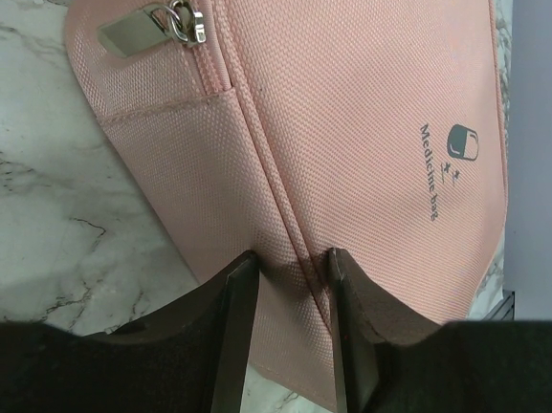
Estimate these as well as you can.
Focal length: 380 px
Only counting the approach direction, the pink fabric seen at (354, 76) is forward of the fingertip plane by 5.2 cm.
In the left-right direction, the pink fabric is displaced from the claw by 2.5 cm to the right.
